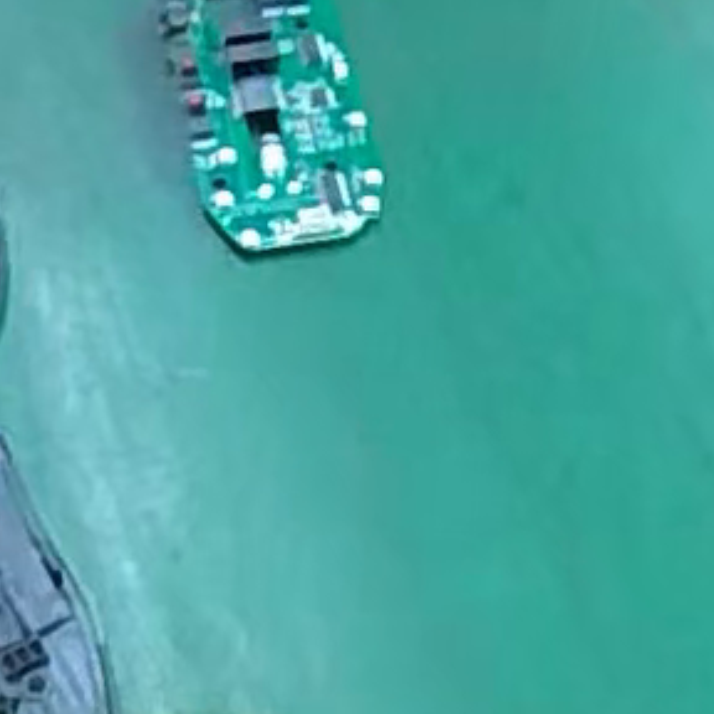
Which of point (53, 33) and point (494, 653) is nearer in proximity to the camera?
point (494, 653)

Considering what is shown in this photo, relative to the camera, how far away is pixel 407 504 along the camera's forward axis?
1.075 ft

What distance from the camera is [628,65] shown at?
0.398 meters

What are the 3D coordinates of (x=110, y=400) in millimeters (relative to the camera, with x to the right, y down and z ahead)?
(-56, 10, 340)

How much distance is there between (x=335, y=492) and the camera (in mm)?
328

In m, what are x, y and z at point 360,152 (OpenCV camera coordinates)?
(0.001, -0.051, 0.373)

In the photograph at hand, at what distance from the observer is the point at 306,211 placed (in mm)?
362

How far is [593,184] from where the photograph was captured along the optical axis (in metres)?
0.379

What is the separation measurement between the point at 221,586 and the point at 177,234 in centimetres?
9.2

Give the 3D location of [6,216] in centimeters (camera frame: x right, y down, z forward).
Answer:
(-8.5, -3.4, 36.0)

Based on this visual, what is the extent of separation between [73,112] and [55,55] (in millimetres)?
22

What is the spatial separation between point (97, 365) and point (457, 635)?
4.07 inches

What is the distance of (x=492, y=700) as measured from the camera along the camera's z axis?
0.304 metres

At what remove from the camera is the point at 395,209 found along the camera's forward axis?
36.9 cm

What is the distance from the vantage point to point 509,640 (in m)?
0.312

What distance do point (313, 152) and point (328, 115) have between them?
0.013 metres

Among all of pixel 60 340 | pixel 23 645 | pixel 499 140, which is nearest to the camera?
pixel 23 645

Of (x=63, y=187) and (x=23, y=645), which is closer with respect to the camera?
(x=23, y=645)

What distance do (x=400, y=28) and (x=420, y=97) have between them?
0.097 ft

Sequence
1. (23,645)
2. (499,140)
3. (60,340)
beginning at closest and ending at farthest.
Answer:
(23,645), (60,340), (499,140)

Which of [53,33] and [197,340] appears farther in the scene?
[53,33]

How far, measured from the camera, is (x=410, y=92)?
39.5 centimetres
